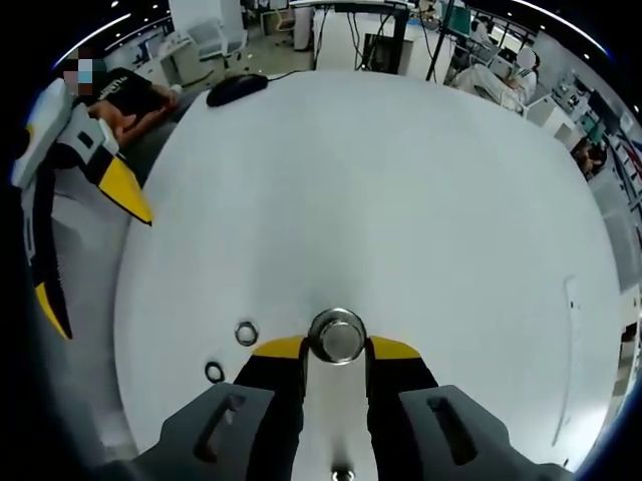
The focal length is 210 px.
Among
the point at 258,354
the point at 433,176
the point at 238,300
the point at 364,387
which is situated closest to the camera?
the point at 258,354

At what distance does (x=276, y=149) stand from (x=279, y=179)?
4.6 cm

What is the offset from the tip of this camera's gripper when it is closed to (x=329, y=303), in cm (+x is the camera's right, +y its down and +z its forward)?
(-0.4, -2.0, 2.5)

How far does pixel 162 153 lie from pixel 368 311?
1.118 feet

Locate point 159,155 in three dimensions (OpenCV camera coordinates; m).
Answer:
(-0.251, -0.133, 0.221)

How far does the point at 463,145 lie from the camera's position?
0.745 ft

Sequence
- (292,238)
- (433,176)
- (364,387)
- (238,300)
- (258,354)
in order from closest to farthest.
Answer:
(258,354) < (364,387) < (238,300) < (292,238) < (433,176)

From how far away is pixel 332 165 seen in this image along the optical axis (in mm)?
201

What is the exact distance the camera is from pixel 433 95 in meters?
0.283

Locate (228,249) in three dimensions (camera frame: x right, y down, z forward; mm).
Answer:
(-85, 3, 166)

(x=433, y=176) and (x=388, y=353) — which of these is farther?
(x=433, y=176)

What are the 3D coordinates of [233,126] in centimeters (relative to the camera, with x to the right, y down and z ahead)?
(-12.8, -15.9, 23.3)

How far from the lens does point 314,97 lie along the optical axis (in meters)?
0.258

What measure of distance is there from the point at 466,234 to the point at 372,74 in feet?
1.130

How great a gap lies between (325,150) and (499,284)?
0.224m

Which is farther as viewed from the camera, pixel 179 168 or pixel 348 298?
pixel 179 168

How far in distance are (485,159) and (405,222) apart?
185 millimetres

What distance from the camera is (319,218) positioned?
0.178m

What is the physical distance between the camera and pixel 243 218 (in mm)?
177

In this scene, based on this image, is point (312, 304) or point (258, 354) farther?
point (312, 304)

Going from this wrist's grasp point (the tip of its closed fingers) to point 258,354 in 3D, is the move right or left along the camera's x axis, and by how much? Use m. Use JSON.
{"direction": "left", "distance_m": 0.034}

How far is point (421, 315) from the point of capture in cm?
14.7

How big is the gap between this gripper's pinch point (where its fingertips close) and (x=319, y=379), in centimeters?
3.5

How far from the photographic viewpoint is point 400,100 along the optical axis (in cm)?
26.3

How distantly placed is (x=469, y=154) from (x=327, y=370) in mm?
296

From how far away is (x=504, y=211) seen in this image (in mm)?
187

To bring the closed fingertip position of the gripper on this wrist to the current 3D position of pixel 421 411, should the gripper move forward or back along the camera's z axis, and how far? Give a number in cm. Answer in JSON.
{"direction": "back", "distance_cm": 8.2}
